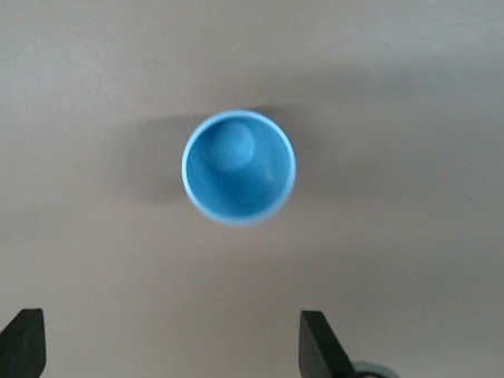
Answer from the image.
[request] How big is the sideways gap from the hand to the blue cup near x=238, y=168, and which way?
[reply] right 4.6 centimetres
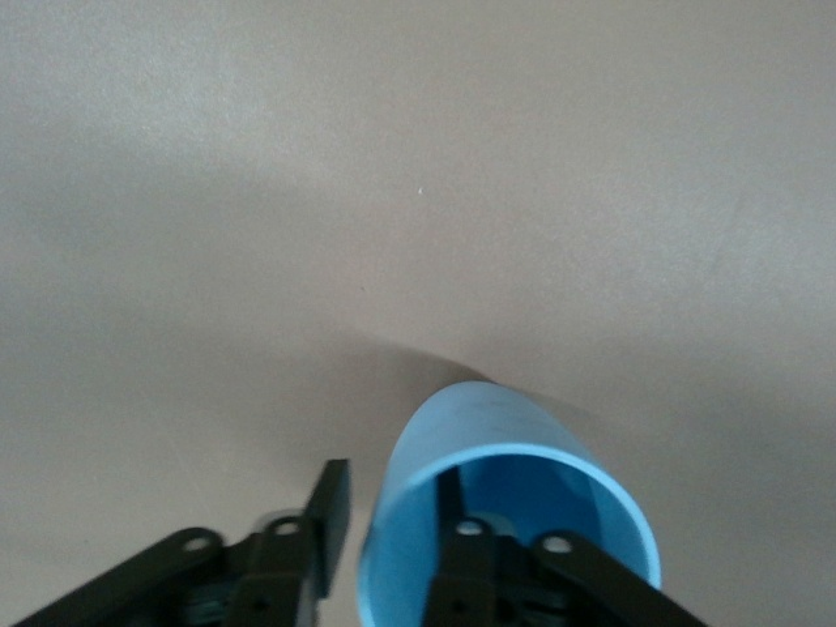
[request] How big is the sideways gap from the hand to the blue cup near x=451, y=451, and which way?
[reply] right 1.7 centimetres
